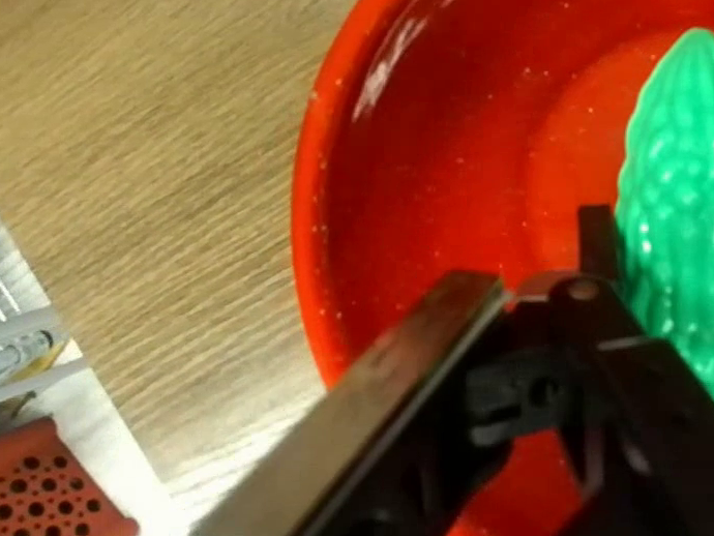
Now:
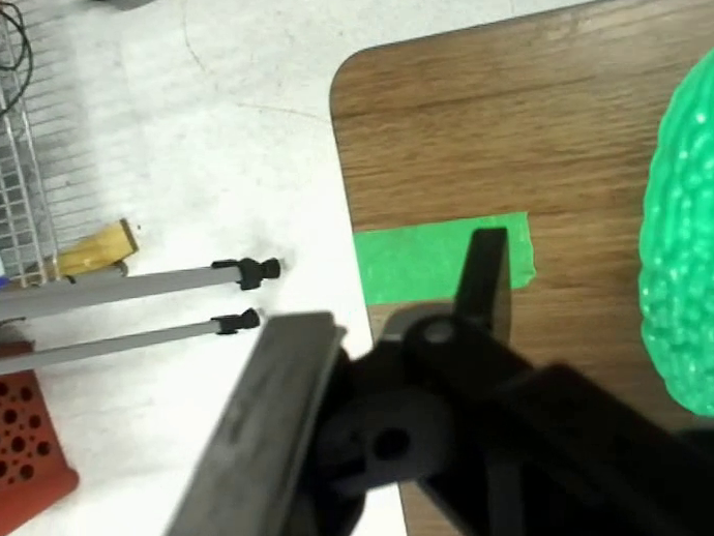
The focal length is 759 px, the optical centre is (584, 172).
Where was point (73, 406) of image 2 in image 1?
[107, 458]
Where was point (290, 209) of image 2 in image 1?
hidden
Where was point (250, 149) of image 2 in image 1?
hidden
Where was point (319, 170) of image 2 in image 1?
hidden
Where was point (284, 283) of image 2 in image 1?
hidden
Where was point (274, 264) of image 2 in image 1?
hidden
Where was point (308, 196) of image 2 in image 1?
hidden
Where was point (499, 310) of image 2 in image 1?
on the gripper
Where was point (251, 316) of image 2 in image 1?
hidden
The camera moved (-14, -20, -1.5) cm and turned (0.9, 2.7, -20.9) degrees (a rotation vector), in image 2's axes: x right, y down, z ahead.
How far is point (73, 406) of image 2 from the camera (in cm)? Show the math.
Same point in image 1: (107, 458)
Lens distortion: small
Without the rotation = (107, 458) rotated by (-0.9, -2.7, 20.9) degrees = (-23, 278)
Shift in y = 278 - 406 = -128 px
Pixels from centre = 278 - 172 = 106 px
Depth = (focal length * move down - pixels from centre * move ahead) / shift = (759 * (-20) - 106 * (-1.5)) / (-128) = (-15180 - (-159)) / (-128) = -15021 / (-128) = 117.4 cm
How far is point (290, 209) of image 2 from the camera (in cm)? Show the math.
Same point in image 1: hidden, so can't triangulate
Depth ~ 104.4 cm
